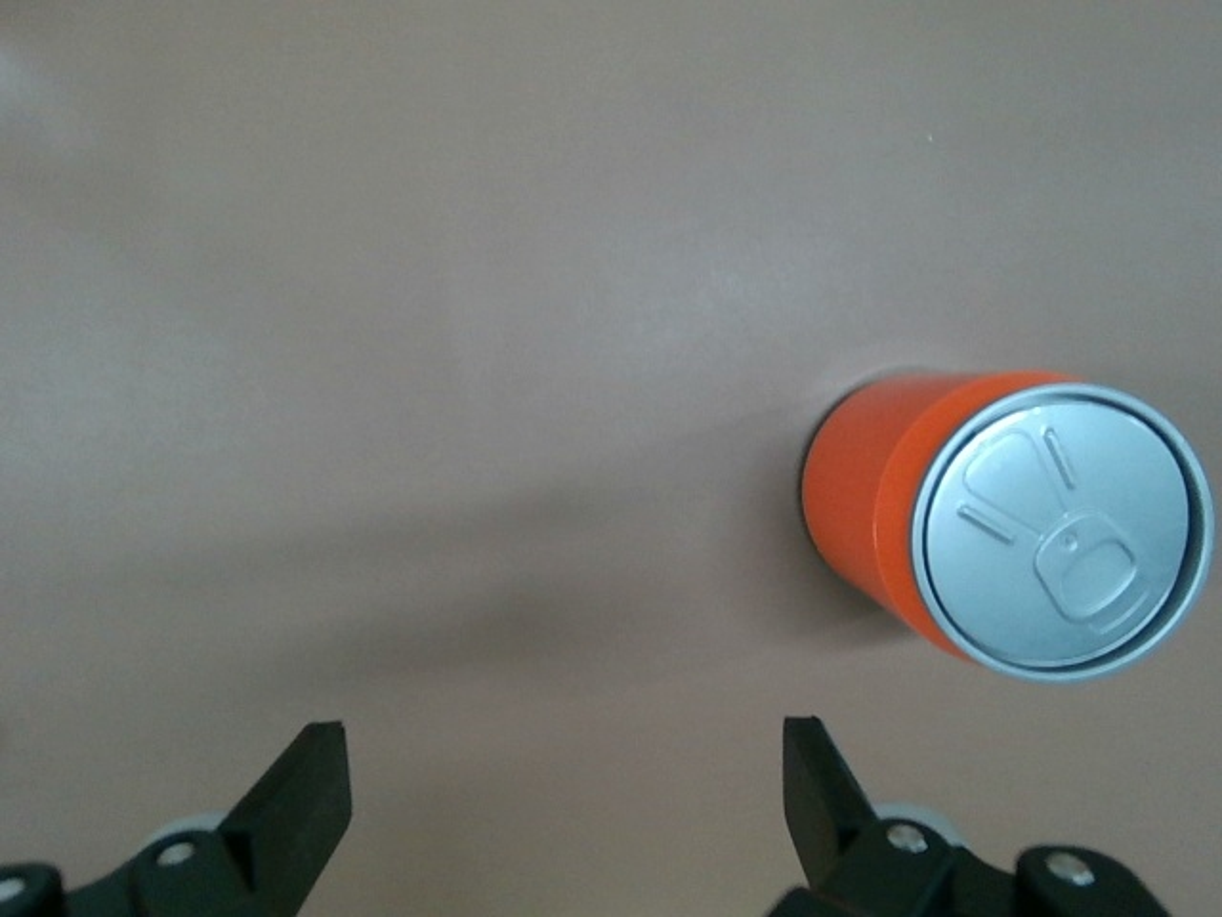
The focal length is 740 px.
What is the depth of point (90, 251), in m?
0.578
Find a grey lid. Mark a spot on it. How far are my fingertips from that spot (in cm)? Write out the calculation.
Where the fingertips would meet: pixel (567, 730), depth ~ 16.4 cm
Grey lid: pixel (1062, 533), depth ~ 40.2 cm
Ahead = object depth - fingertip depth = 40.2 - 16.4 = 23.8 cm
Right of the fingertips ~ 25.6 cm
Down from the fingertips ~ -2.0 cm
Total distance = sqrt(ahead**2 + right**2 + down**2) = sqrt(23.8**2 + 25.6**2 + (-2.0)**2) = 35.0 cm
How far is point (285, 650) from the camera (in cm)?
61.4
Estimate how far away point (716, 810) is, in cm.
63.1
